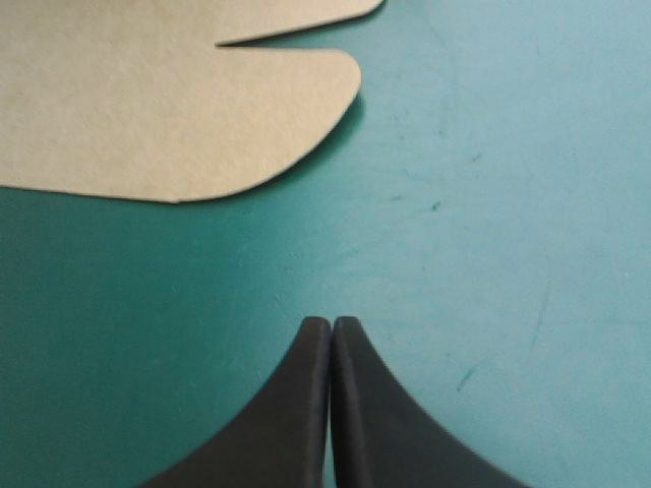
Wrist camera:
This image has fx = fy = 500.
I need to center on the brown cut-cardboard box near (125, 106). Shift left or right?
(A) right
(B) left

B

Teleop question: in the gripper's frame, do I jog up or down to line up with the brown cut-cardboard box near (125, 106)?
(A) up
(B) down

A

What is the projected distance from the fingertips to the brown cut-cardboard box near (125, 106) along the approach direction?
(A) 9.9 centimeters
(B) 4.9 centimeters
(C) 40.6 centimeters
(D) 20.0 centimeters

D

